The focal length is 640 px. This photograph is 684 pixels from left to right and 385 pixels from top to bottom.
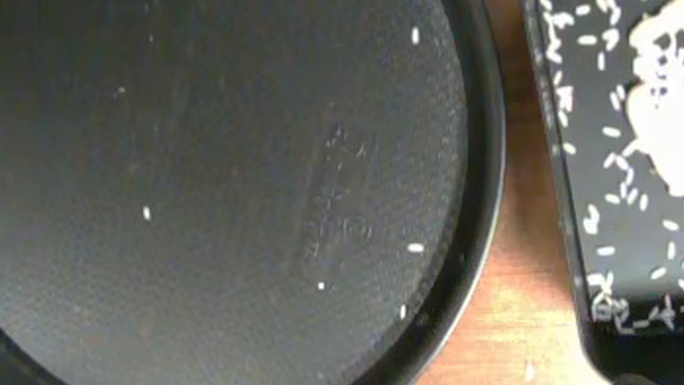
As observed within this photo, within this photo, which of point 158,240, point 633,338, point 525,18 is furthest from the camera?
point 158,240

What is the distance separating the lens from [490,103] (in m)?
0.276

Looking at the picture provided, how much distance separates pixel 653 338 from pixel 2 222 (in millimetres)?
346

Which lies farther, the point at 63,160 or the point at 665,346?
the point at 63,160

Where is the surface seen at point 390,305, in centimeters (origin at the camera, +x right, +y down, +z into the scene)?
(2.3, 5.5, 31.7)

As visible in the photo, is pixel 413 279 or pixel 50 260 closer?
pixel 413 279

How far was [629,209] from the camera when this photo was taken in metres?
0.289

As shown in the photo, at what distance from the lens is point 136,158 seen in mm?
335

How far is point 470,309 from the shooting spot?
315mm

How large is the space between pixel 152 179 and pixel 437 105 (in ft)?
0.504

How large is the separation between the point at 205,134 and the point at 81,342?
0.484 ft

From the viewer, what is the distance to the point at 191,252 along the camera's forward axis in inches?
13.28

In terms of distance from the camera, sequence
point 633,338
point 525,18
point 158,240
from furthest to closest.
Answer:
point 158,240
point 633,338
point 525,18

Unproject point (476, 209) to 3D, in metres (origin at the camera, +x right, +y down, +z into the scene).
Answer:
(0.060, 0.007, 0.291)

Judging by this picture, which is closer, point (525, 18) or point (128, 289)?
point (525, 18)

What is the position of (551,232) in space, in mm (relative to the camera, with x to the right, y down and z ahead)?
(95, 18, 301)

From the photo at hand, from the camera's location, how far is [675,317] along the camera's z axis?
11.52 inches

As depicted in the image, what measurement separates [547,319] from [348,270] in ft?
0.314

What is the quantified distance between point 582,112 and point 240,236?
0.173m

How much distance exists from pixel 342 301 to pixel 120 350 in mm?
136

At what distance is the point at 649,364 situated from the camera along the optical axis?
0.921 ft

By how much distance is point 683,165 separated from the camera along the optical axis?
280 millimetres

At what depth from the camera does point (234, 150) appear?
0.322 m
